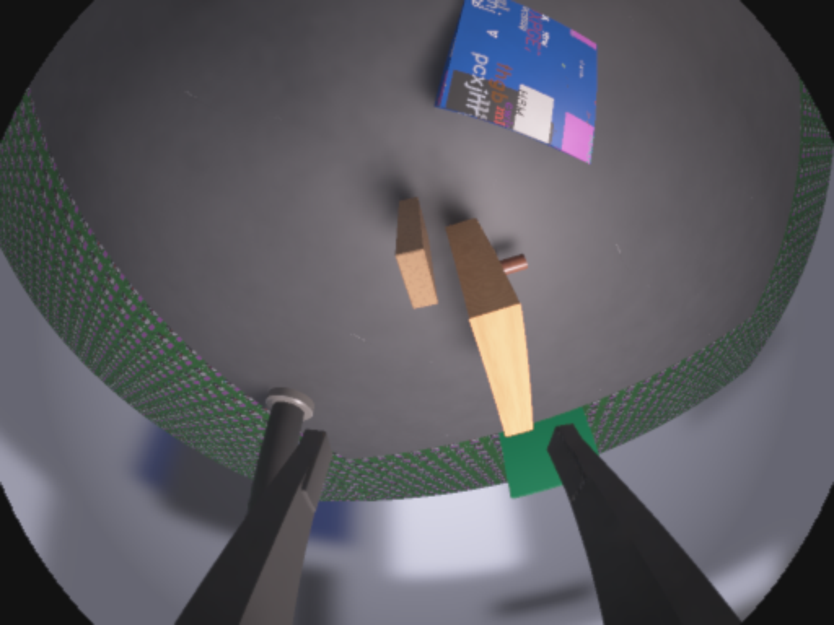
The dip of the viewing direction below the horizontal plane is 49 degrees.
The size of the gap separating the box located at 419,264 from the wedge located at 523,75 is 8.1cm.
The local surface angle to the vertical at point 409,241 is 0 degrees.
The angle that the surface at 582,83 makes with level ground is 23 degrees.
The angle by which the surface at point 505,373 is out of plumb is 90 degrees.
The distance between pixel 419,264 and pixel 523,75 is 16.0cm.
